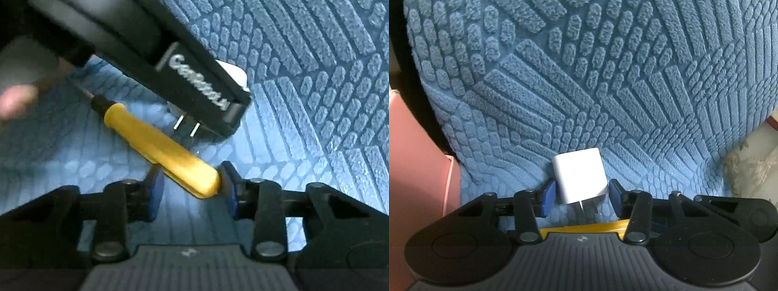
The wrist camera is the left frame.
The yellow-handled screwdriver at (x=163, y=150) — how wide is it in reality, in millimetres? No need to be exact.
19
